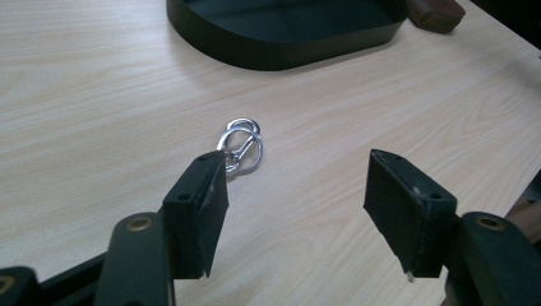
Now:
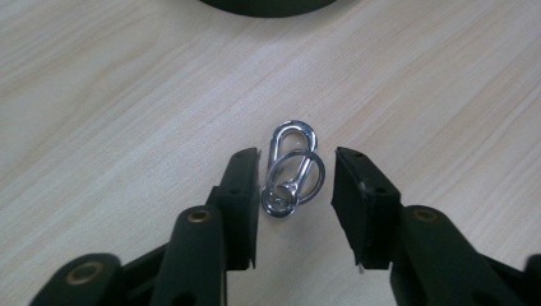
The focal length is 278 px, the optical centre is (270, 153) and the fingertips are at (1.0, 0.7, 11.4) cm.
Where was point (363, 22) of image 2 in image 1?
[301, 83]
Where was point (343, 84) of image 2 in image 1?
[284, 111]
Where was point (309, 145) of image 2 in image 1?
[255, 132]
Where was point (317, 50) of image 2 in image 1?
[269, 90]
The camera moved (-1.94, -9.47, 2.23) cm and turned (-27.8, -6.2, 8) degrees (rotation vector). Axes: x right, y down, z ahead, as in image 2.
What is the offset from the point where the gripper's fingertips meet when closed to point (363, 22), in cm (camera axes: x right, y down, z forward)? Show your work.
In image 1: (301, 83)
Lens distortion: small
Without the rotation = (301, 83) rotated by (27.8, 6.2, -8) degrees = (322, -108)
Shift in y = -108 - 22 = -130 px
Pixels from centre = -108 - 153 = -261 px
Depth = (focal length * move down - pixels from centre * move ahead) / shift = (278 * (-9.47) - (-261) * 2.23) / (-130) = (-2632.66 - (-582.03)) / (-130) = -2050.63 / (-130) = 15.8 cm
Right of the camera = (x - centre x) * depth / focal length = (363 - 270) * 15.8 / 278 = 5.3 cm
Down from the camera = (y - centre y) * depth / focal length = (22 - 153) * 15.8 / 278 = -7.4 cm
Offset = (right, down, depth) - fingertips = (5.3, -7.4, 15.8) - (1.0, 0.7, 11.4) = (4.3, -8.1, 4.4) cm
If I closed now, would that point be between the fingertips? no
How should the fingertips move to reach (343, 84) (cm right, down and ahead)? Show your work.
In image 1: (284, 111)
Lens distortion: small
Without the rotation = (284, 111) rotated by (27.8, 6.2, -8) degrees = (303, -58)
Shift in y = -58 - 84 = -142 px
Pixels from centre = -58 - 153 = -211 px
Depth = (focal length * move down - pixels from centre * move ahead) / shift = (278 * (-9.47) - (-211) * 2.23) / (-142) = (-2632.66 - (-470.53)) / (-142) = -2162.13 / (-142) = 15.2 cm
Right of the camera = (x - centre x) * depth / focal length = (343 - 270) * 15.2 / 278 = 4.0 cm
Down from the camera = (y - centre y) * depth / focal length = (84 - 153) * 15.2 / 278 = -3.8 cm
Offset = (right, down, depth) - fingertips = (4.0, -3.8, 15.2) - (1.0, 0.7, 11.4) = (3.0, -4.5, 3.8) cm
If I closed now, would that point be between the fingertips? no
